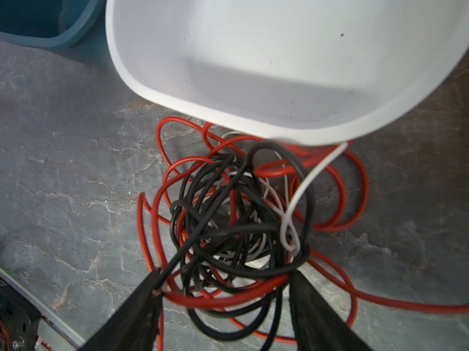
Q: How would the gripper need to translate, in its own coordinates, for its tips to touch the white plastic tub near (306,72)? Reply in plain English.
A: 5.8 cm right, 8.2 cm up and 8.6 cm forward in the gripper frame.
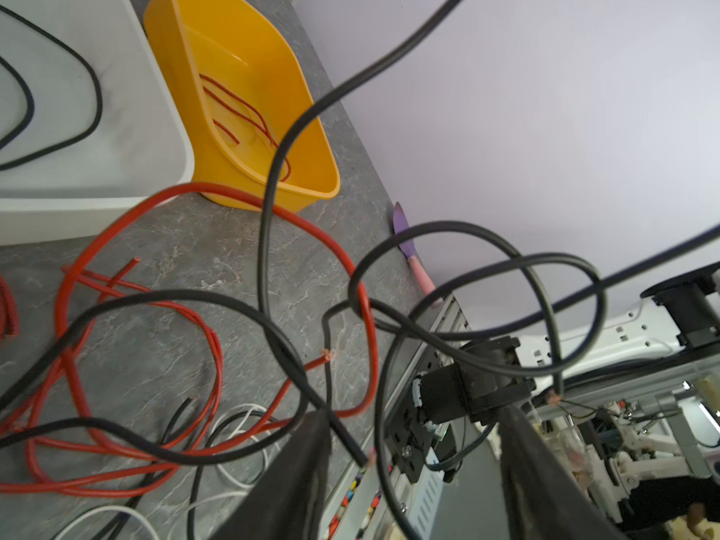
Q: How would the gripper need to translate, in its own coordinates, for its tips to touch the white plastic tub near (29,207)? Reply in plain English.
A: 16.7 cm left, 3.5 cm up and 7.8 cm forward in the gripper frame.
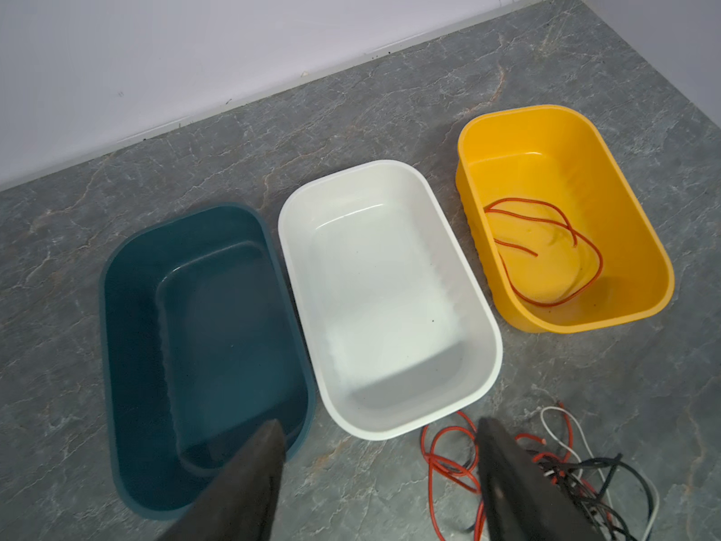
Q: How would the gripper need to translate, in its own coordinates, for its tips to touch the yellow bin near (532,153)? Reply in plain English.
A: 21.6 cm right, 3.2 cm up and 36.3 cm forward in the gripper frame.
